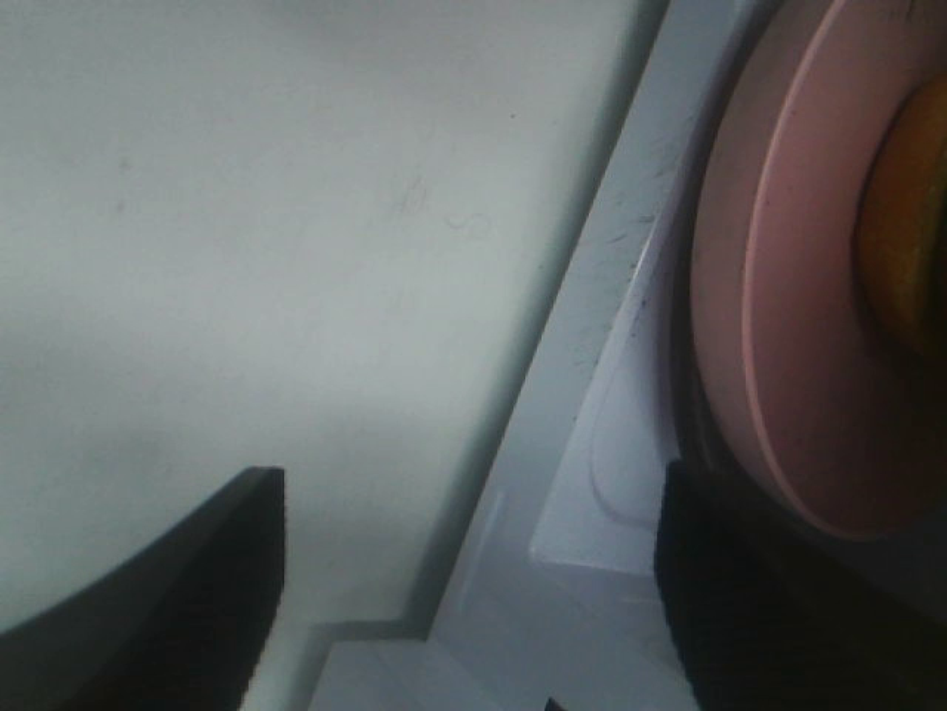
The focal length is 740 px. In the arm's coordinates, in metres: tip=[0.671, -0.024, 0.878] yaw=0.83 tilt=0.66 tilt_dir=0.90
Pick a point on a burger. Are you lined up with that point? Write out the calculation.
Burger: pixel (906, 222)
Where the gripper would land if lowered vertically: (229, 348)
Offset right in the picture: about 0.215 m
Offset up in the picture: about 0.022 m
Picture right, in the arm's axes = (cos(yaw), sin(yaw)) = (cos(0.83), sin(0.83)) = (0.675, 0.738)
Picture up, in the arm's axes = (-sin(yaw), cos(yaw)) = (-0.738, 0.675)
Move = offset right * picture right + offset up * picture up = 0.215 * (0.675, 0.738) + 0.022 * (-0.738, 0.675) = (0.129, 0.174) m
Goal = tip + move = (0.671, -0.024) + (0.129, 0.174) = (0.800, 0.150) m
Length of the move = sqrt(0.129^2 + 0.174^2) = 0.217 m
Lined up (within 0.02 m)? 0.217 >= 0.02, so no
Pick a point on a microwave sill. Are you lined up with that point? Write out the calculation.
Microwave sill: pixel (592, 446)
Where the gripper would land if lowered vertically: (229, 348)
Offset right in the picture: about 0.092 m
Offset up in the picture: about -0.039 m
Picture right, in the arm's axes = (cos(yaw), sin(yaw)) = (cos(0.83), sin(0.83)) = (0.675, 0.738)
Picture up, in the arm's axes = (-sin(yaw), cos(yaw)) = (-0.738, 0.675)
Move = offset right * picture right + offset up * picture up = 0.092 * (0.675, 0.738) + (-0.039) * (-0.738, 0.675) = (0.091, 0.042) m
Goal = tip + move = (0.671, -0.024) + (0.091, 0.042) = (0.762, 0.018) m
Length of the move = sqrt(0.091^2 + 0.042^2) = 0.100 m
Lined up (within 0.02 m)? 0.100 >= 0.02, so no
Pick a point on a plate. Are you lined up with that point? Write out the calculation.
Plate: pixel (799, 296)
Where the gripper would land if lowered vertically: (229, 348)
Offset right in the picture: about 0.187 m
Offset up in the picture: about -0.004 m
Picture right, in the arm's axes = (cos(yaw), sin(yaw)) = (cos(0.83), sin(0.83)) = (0.675, 0.738)
Picture up, in the arm's axes = (-sin(yaw), cos(yaw)) = (-0.738, 0.675)
Move = offset right * picture right + offset up * picture up = 0.187 * (0.675, 0.738) + (-0.004) * (-0.738, 0.675) = (0.129, 0.135) m
Goal = tip + move = (0.671, -0.024) + (0.129, 0.135) = (0.800, 0.111) m
Length of the move = sqrt(0.129^2 + 0.135^2) = 0.187 m
Lined up (within 0.02 m)? 0.187 >= 0.02, so no
